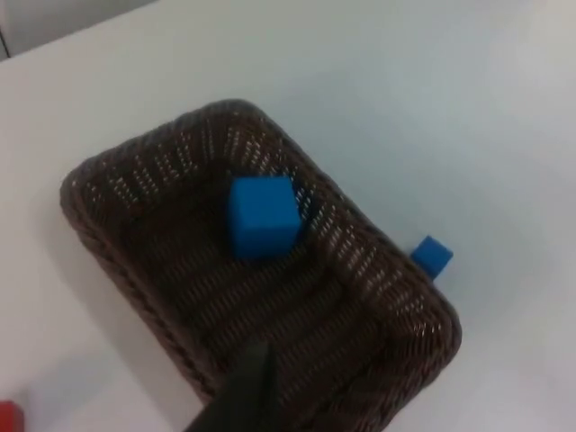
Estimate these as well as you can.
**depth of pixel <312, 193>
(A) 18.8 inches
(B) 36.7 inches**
A

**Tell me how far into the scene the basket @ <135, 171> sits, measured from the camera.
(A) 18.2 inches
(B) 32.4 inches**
A

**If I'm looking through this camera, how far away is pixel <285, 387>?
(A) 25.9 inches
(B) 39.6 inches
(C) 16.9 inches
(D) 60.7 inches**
C

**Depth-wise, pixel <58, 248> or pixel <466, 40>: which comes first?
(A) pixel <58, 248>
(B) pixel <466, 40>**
A

